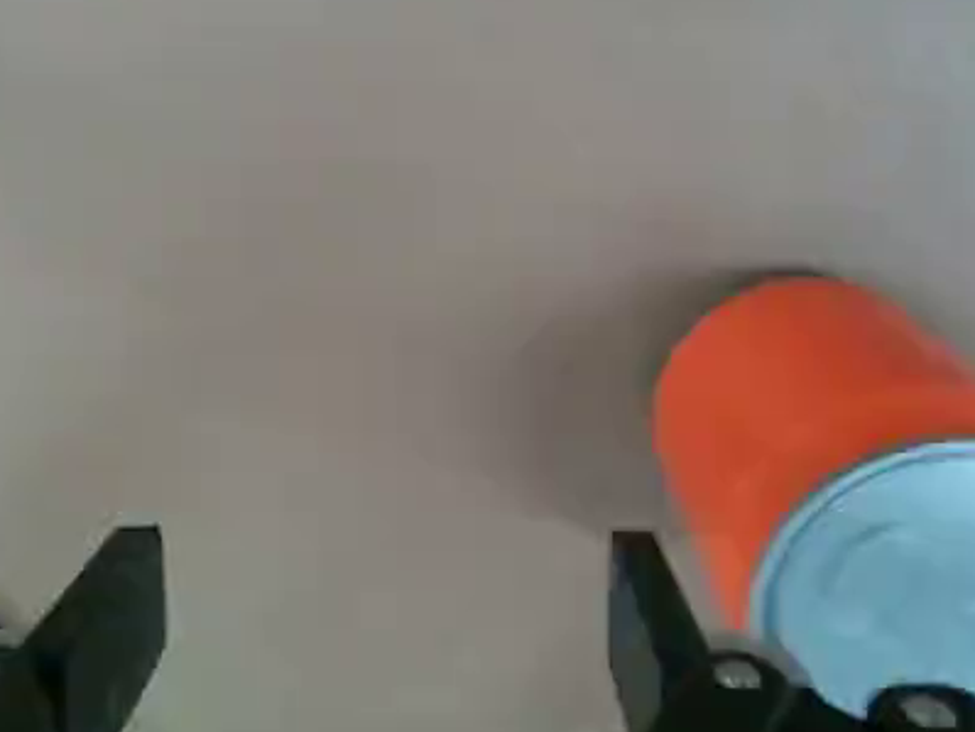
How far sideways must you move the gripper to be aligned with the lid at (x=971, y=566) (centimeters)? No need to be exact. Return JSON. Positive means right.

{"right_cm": 24}

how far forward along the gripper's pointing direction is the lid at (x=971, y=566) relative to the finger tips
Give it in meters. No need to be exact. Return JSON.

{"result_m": 0.25}

